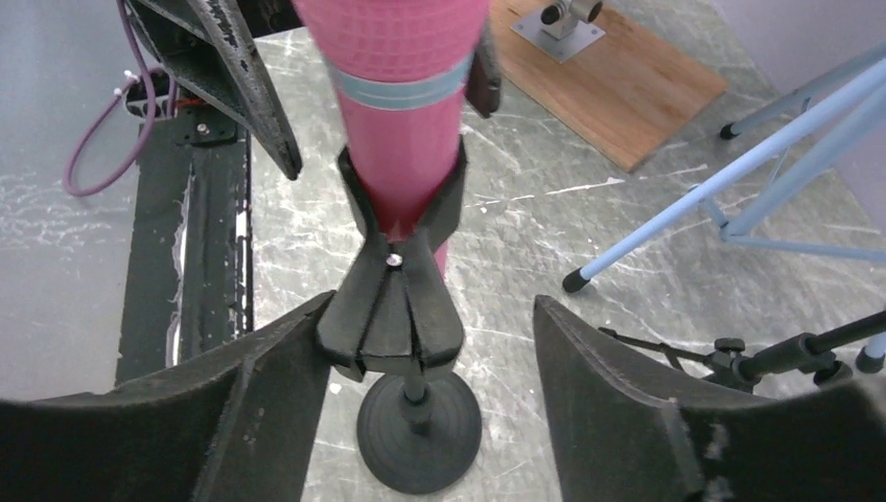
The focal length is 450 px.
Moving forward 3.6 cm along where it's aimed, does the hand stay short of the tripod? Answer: yes
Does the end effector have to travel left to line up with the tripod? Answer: no
